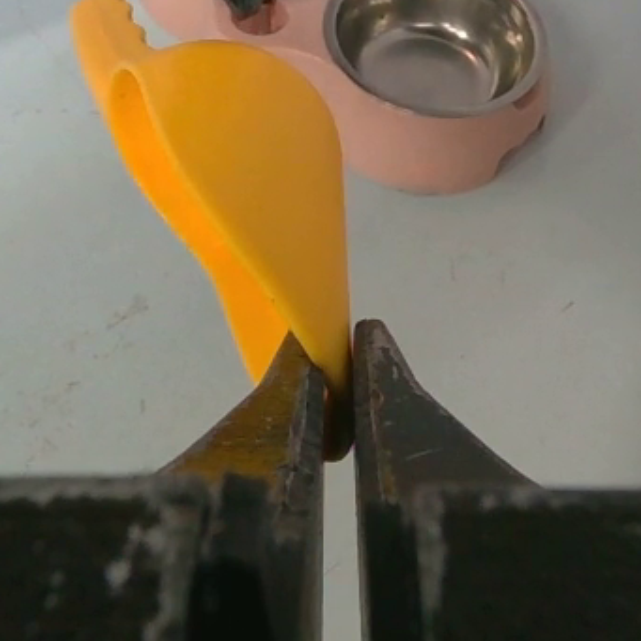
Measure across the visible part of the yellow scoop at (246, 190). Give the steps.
Actual span: about 3.9 cm
Endpoints: (175, 232), (338, 137)
Apparent span = sqrt((338 - 175)^2 + (232 - 137)^2) = 189 px
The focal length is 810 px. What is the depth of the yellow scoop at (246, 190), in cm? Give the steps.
Depth = focal length * actual span / apparent span = 810 * 3.9 / 189 = 16.7 cm
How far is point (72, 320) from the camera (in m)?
0.428
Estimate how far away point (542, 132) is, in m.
0.517
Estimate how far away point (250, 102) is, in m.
0.163
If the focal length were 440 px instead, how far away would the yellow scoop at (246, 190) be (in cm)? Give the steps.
Depth = focal length * actual span / apparent span = 440 * 3.9 / 189 = 9.1 cm
